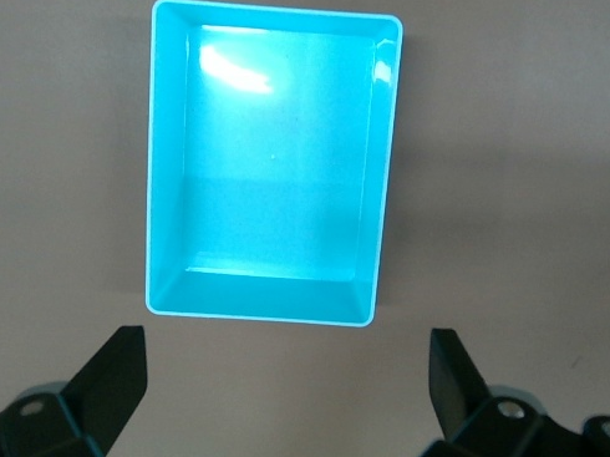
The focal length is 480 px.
Input: Is a blue container in the frame? Yes or no?
Output: Yes.
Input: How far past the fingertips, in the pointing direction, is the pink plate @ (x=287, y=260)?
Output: Not in the image.
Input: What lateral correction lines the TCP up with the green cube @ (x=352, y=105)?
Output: Not in view.
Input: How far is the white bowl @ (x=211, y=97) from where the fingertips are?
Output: Not found.
